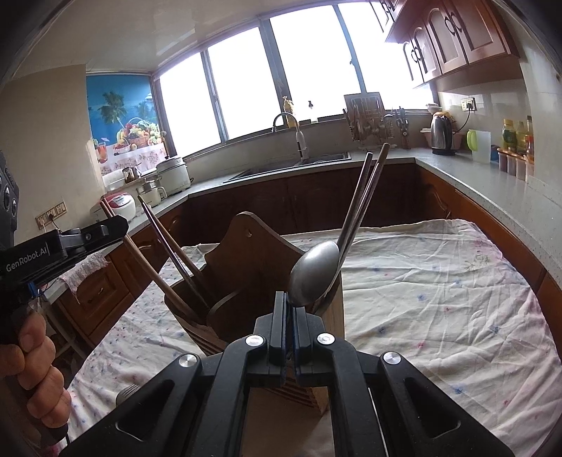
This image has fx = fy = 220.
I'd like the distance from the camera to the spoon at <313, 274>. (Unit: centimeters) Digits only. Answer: 9.7
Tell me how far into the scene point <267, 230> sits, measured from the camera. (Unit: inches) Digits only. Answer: 6.4
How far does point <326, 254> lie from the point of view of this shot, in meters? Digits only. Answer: 0.101
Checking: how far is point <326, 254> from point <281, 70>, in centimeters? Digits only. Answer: 200.1
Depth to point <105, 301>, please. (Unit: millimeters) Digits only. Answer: 736
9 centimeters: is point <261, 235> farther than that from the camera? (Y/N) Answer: Y
